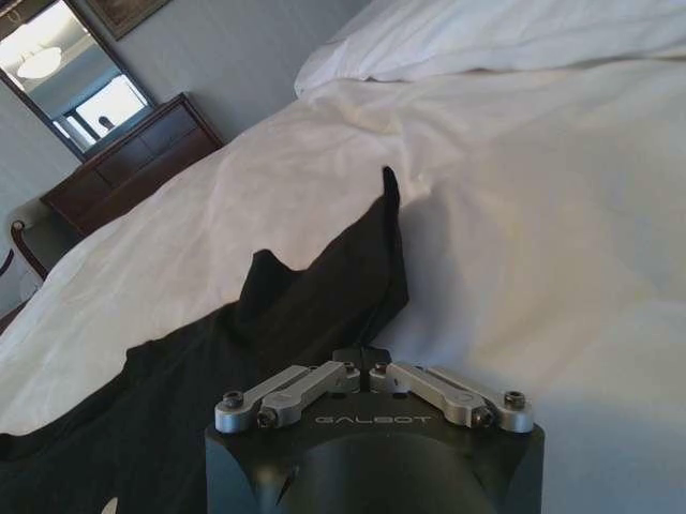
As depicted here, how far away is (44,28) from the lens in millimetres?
2691

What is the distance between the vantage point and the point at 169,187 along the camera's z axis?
1201 millimetres

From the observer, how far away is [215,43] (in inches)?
117.49

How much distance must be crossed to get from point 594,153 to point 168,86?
10.856 feet

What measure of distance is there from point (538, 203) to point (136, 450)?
302 millimetres

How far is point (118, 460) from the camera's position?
0.945ft

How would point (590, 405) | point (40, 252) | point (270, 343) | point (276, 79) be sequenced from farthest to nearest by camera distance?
point (276, 79) → point (40, 252) → point (270, 343) → point (590, 405)

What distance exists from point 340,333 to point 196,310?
23.9 centimetres

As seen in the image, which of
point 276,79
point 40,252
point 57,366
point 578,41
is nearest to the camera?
point 578,41

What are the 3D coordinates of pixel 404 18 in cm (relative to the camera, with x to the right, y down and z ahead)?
(10.2, -36.9, 63.7)

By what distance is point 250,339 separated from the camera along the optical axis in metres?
0.301

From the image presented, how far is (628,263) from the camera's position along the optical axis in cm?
17.7

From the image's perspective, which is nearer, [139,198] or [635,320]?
[635,320]

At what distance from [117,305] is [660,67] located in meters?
0.621

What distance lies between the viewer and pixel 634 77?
0.280 meters

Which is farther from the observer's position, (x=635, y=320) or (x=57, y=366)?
(x=57, y=366)

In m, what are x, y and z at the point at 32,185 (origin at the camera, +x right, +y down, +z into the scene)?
(-2.218, -0.541, 3.028)

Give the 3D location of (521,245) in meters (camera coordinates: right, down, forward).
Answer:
(0.098, -0.008, 0.223)

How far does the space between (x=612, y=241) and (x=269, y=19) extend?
336.4 centimetres

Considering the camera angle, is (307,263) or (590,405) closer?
(590,405)

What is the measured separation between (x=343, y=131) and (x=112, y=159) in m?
2.581

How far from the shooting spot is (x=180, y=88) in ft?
9.961

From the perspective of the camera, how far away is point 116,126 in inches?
118.54
